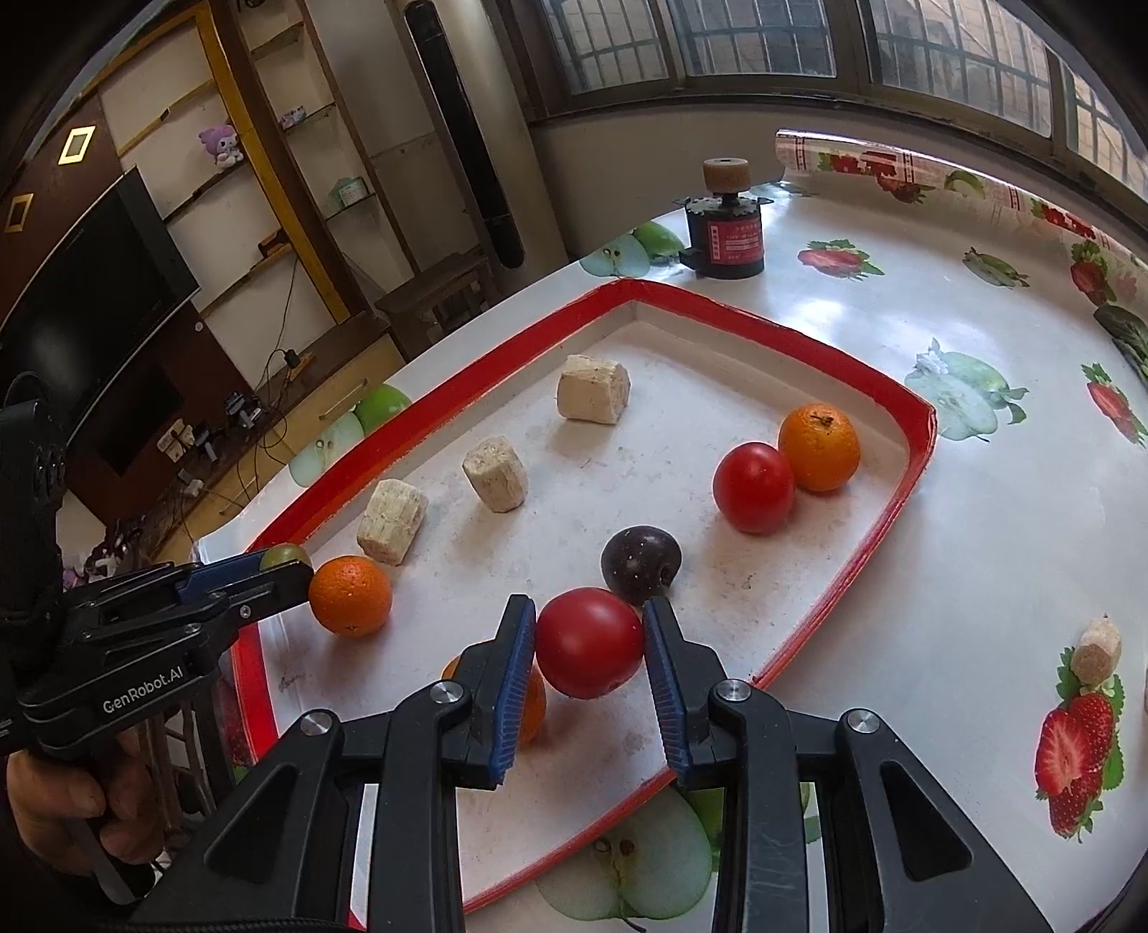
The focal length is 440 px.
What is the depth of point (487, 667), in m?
0.090
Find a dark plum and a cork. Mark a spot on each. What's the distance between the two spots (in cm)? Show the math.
Dark plum: at (641, 564), depth ≈ 14.2 cm
Cork: at (726, 176), depth ≈ 23.3 cm
Offset across the image ≈ 25.2 cm
Depth offset = 23.3 - 14.2 = 9.1 cm
Straight-line distance = sqrt(offset across the image^2 + depth offset^2) = sqrt(25.2^2 + 9.1^2) = 26.8 cm
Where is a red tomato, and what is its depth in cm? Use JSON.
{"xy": [589, 643], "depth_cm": 11.0}
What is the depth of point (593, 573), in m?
0.167
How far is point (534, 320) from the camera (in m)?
0.284
